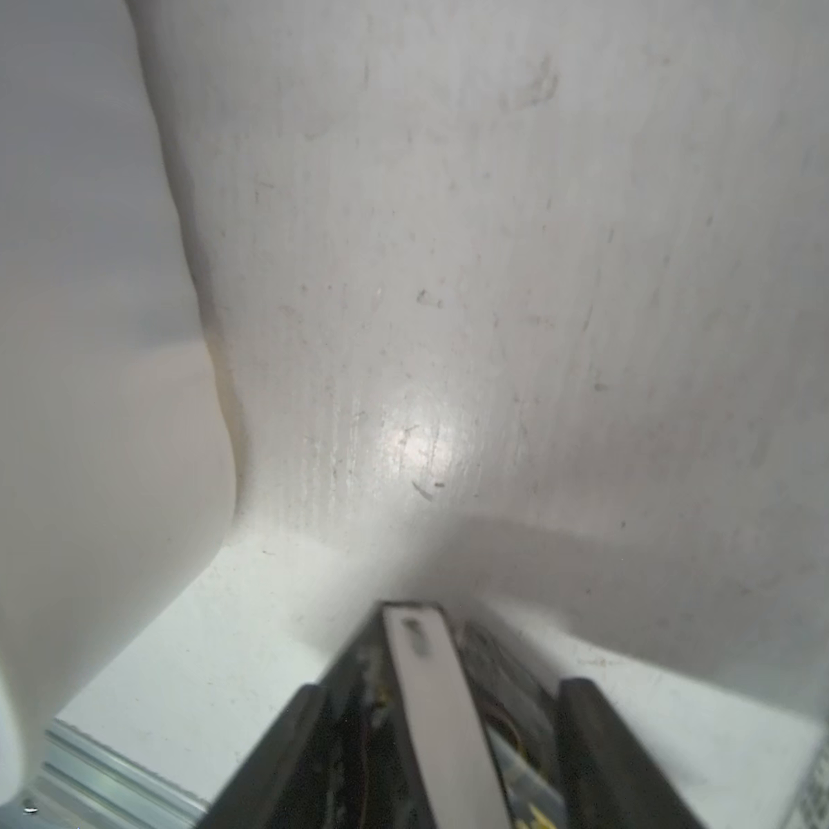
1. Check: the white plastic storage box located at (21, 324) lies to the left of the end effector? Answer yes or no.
yes
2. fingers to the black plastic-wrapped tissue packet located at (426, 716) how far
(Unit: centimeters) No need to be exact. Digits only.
2
